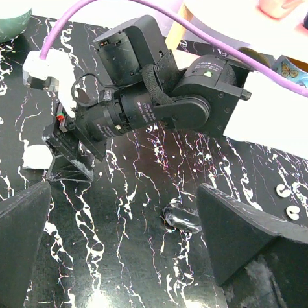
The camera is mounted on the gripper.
[INFO] fingertip plane to the case @ [35, 157]: 17 cm
[INFO] L/R of the case @ [35, 157] w.r.t. gripper: left
